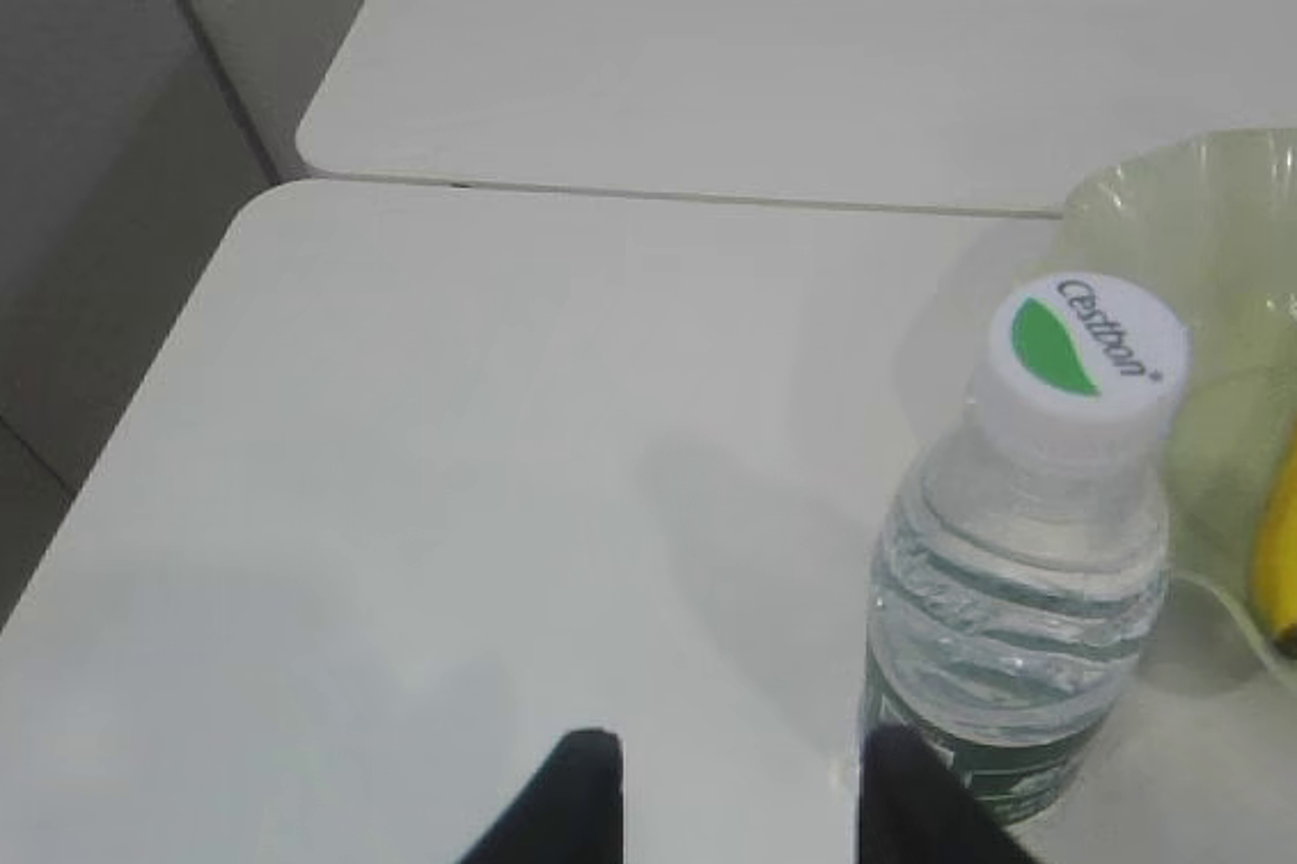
Can you estimate how wide the white-and-green cap actually is? Reply in plain English.
About 29mm across.
For this image, determine the depth of the white-and-green cap. Reply in plain English.
I'd estimate 172mm.
